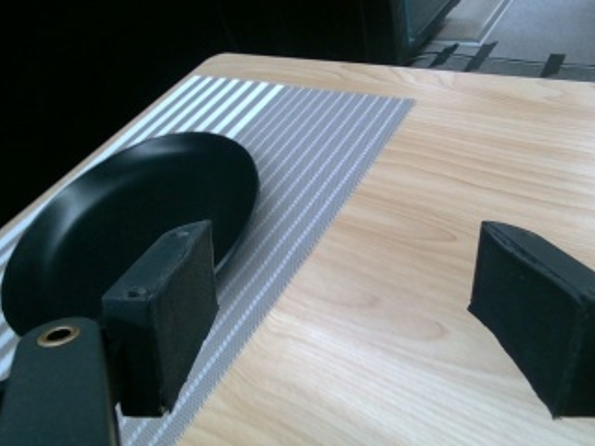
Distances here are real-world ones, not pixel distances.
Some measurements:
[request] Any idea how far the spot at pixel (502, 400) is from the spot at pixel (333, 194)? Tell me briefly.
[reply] It comes to 17.7 cm.
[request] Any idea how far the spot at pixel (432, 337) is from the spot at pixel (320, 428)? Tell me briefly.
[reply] It comes to 7.6 cm.
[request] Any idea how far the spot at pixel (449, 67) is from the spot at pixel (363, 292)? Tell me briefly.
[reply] It comes to 140.7 cm.
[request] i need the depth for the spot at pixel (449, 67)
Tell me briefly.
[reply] I'd say 141.8 cm.
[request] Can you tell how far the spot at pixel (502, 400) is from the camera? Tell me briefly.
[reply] I'd say 18.8 cm.
